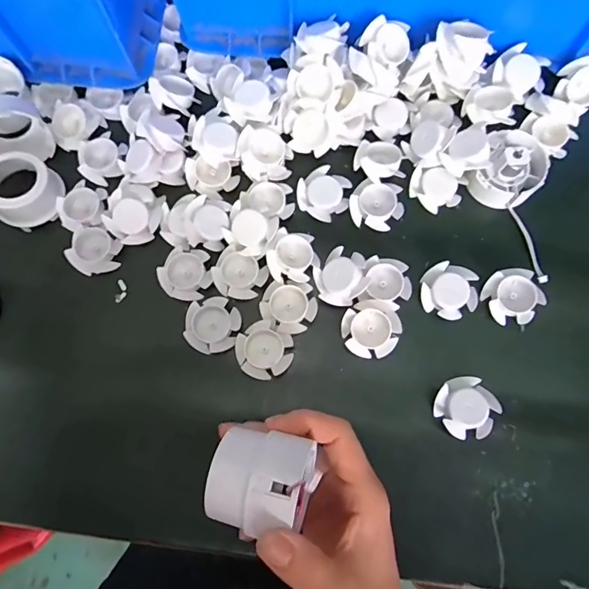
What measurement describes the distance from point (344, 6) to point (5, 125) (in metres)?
0.29

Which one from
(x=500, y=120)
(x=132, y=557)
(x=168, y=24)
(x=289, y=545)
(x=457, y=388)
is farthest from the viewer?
(x=132, y=557)

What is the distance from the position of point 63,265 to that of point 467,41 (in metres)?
0.34

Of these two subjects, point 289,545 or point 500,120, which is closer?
point 289,545

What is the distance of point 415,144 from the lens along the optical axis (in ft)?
1.13

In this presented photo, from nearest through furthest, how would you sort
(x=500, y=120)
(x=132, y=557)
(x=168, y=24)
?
(x=500, y=120) → (x=168, y=24) → (x=132, y=557)

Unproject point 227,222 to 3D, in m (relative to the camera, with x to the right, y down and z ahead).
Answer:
(-0.051, -0.054, 0.331)

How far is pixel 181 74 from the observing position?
0.37 metres

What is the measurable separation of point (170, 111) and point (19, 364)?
0.751ft

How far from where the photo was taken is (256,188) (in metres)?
0.34

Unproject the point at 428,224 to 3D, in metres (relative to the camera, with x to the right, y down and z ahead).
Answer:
(0.105, -0.055, 0.344)

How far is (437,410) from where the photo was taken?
304mm

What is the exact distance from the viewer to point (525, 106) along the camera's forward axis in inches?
13.82

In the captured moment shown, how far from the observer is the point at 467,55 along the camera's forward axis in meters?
0.32

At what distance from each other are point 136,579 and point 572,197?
60.0cm

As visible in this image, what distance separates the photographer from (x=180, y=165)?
348 mm

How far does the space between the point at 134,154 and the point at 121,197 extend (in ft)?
0.14

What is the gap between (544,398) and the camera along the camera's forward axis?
0.32 metres

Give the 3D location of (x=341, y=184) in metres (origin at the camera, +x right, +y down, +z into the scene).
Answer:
(0.036, -0.085, 0.341)

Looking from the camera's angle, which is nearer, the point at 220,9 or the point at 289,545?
the point at 289,545

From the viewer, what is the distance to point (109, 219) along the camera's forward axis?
32.6 centimetres

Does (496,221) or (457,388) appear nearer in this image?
(457,388)

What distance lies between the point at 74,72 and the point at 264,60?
0.505ft
